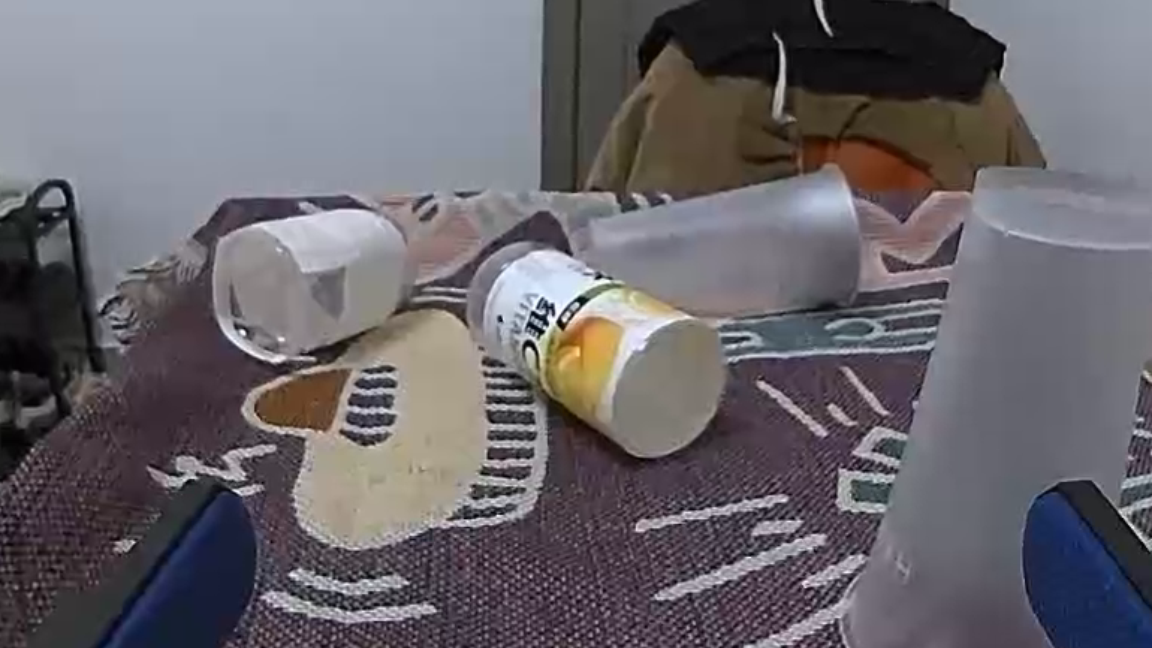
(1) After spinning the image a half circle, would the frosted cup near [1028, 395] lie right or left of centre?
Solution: Left
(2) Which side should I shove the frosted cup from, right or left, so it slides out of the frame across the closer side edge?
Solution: Left
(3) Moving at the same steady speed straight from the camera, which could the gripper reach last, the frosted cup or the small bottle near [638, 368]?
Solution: The small bottle
